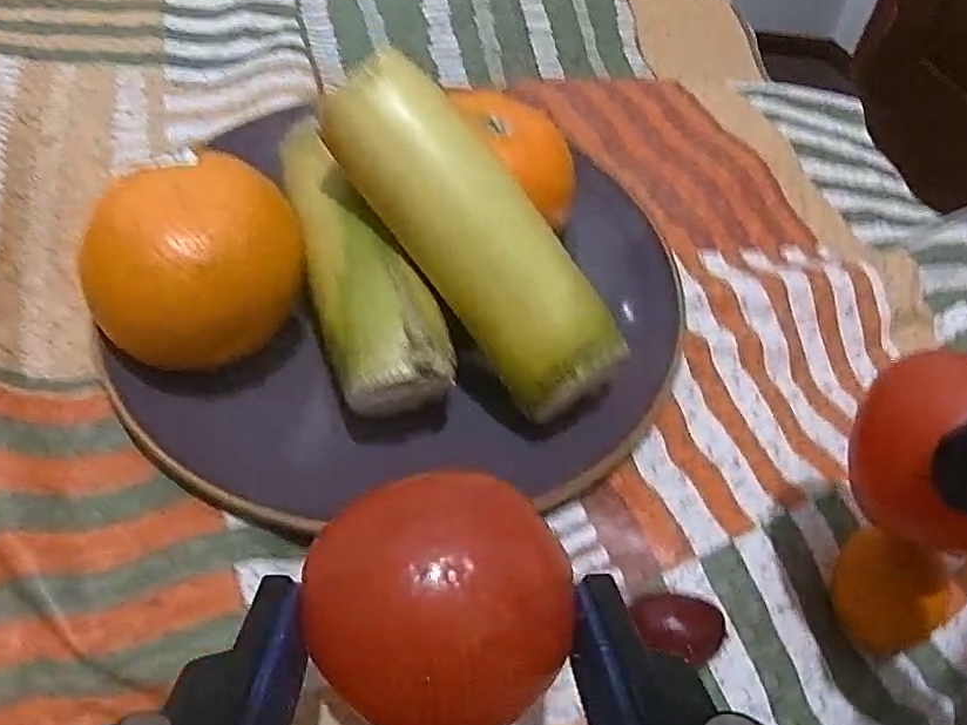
Given the dark round plate at pixel (x=261, y=434) and the red fruit at pixel (x=437, y=588), return the one closer to the camera.

the red fruit

Determine whether the red fruit at pixel (x=437, y=588) is wider than 0.85 inches.

yes

